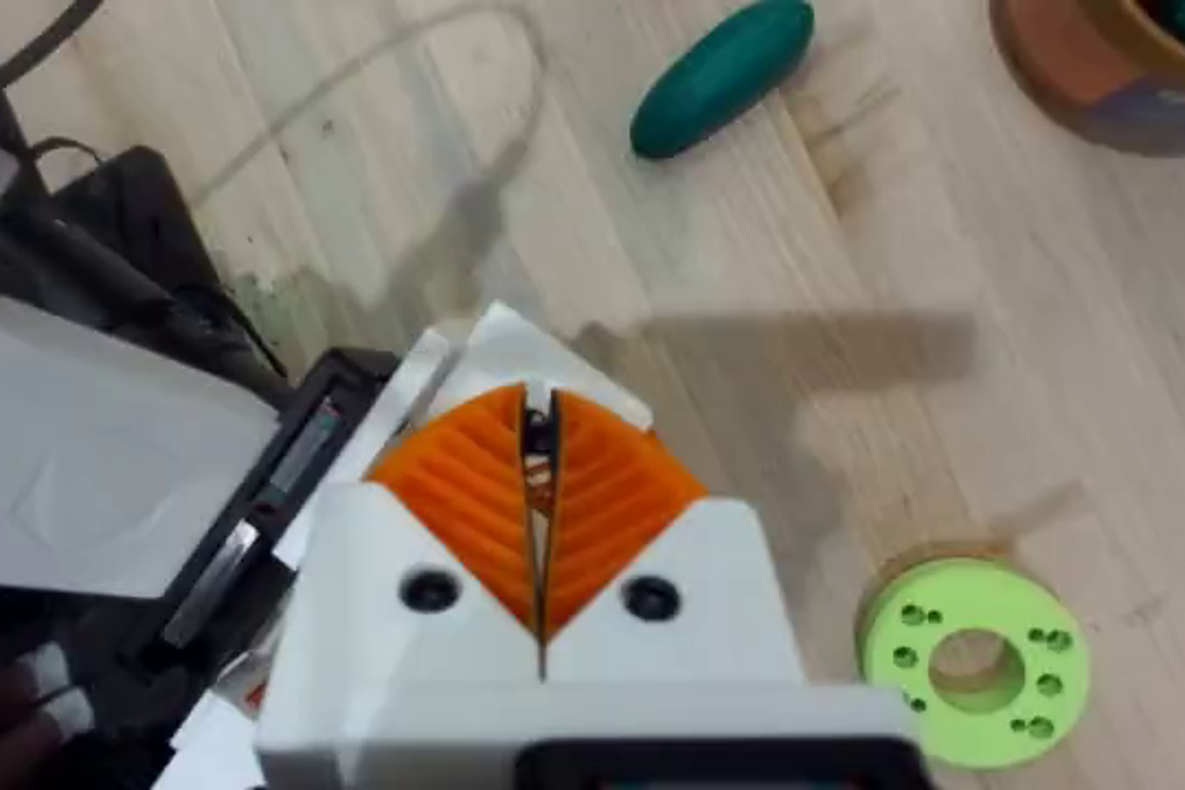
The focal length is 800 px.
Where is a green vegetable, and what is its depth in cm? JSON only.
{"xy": [725, 80], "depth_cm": 33.6}
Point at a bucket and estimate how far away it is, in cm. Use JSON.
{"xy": [1109, 64], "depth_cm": 28.1}
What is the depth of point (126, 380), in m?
0.166
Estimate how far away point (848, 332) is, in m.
0.364
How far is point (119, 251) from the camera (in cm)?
41.7
